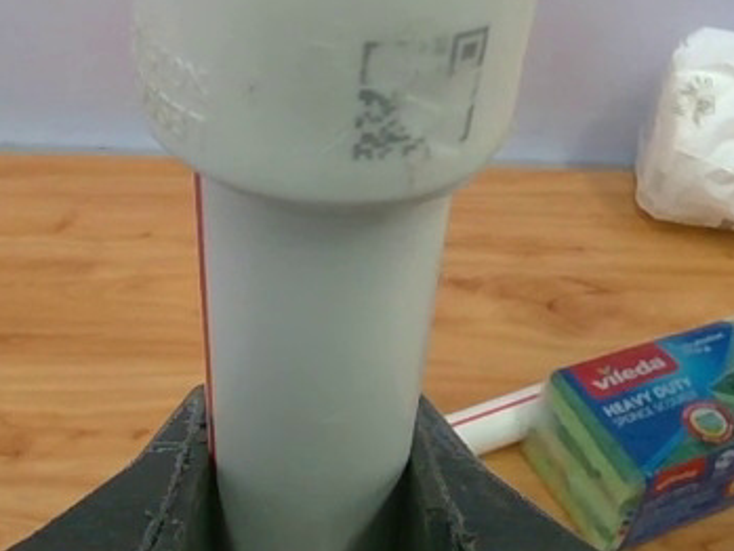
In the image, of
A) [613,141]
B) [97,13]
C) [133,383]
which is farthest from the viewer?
[613,141]

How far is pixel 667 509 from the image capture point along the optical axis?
437 mm

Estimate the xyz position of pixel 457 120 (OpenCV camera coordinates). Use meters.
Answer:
(0.007, -0.012, 0.071)

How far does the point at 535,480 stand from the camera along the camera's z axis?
475mm

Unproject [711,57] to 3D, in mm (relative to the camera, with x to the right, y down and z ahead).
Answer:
(220, -139, 601)

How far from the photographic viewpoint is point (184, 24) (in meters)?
0.066

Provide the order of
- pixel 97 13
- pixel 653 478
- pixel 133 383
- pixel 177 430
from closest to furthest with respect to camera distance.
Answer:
1. pixel 177 430
2. pixel 653 478
3. pixel 133 383
4. pixel 97 13

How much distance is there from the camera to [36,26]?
2.133ft

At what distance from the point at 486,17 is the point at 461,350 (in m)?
0.492

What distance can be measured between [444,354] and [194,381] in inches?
5.85

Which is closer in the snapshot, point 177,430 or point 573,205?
point 177,430

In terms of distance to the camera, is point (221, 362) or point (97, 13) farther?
point (97, 13)

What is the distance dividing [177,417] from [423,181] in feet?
0.222

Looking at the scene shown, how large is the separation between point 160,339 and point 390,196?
0.490 m

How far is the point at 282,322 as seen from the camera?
85 millimetres

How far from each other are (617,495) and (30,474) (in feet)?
0.962

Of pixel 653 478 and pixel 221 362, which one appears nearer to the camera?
pixel 221 362

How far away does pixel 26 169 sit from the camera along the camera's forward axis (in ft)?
2.192

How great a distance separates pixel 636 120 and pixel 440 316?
25.6cm

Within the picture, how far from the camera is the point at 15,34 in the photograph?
2.141 feet

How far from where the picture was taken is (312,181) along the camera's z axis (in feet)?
0.229

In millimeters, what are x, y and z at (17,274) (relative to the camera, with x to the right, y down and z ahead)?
(-228, -1, 580)

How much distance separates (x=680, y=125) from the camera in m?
0.596
